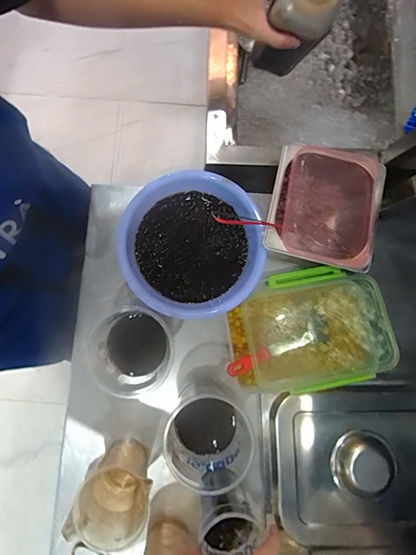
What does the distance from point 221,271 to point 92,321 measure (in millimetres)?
217

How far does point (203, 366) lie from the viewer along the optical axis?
629mm

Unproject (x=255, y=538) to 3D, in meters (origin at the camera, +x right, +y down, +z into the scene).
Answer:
(0.058, 0.331, 0.543)

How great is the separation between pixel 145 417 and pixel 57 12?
0.594m

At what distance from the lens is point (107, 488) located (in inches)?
23.25

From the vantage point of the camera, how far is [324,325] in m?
0.576

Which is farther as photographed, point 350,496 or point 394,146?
point 350,496

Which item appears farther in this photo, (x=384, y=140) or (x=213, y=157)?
(x=384, y=140)

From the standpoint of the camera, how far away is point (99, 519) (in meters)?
0.520

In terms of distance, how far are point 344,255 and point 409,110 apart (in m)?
0.266

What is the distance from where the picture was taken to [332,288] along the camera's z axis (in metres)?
0.579

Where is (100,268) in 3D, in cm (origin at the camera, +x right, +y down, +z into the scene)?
(-18.9, -1.9, 63.7)

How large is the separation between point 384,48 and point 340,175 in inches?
24.71

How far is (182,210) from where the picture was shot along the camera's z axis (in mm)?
596

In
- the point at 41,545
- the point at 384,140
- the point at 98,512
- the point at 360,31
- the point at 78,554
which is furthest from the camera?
the point at 41,545

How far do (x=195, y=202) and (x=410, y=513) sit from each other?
1.842 ft

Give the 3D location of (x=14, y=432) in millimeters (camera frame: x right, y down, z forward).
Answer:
(-690, 535, 1369)

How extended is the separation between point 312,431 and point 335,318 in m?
0.203

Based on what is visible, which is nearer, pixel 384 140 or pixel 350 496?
pixel 350 496

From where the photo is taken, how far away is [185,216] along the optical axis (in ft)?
1.960

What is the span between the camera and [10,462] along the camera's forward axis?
1336 mm

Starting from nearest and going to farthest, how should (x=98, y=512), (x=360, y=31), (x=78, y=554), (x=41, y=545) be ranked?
(x=98, y=512) → (x=78, y=554) → (x=360, y=31) → (x=41, y=545)

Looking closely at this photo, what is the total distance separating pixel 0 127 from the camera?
320mm
